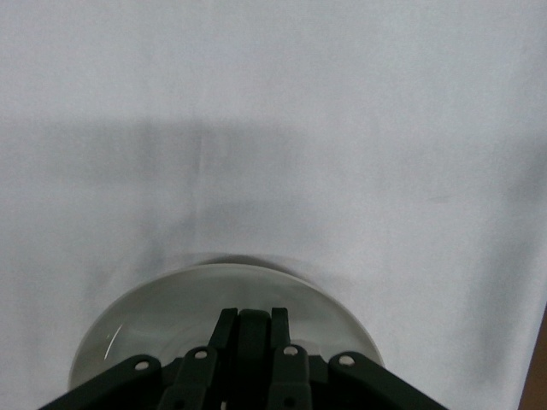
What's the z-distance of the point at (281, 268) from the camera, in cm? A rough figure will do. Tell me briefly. The depth of the point at (281, 268) is 19 cm.
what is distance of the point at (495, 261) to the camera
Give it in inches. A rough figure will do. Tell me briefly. The point at (495, 261) is at a depth of 7 in.
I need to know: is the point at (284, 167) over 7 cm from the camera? Yes
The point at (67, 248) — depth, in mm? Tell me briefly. The point at (67, 248) lies at roughly 184 mm from the camera.
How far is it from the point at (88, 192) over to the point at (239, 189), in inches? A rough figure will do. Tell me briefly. A string stretched from the point at (88, 192) to the point at (239, 189) would measure 3 in.
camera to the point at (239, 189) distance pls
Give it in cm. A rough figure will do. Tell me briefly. The camera is separated from the point at (239, 189) by 18 cm.
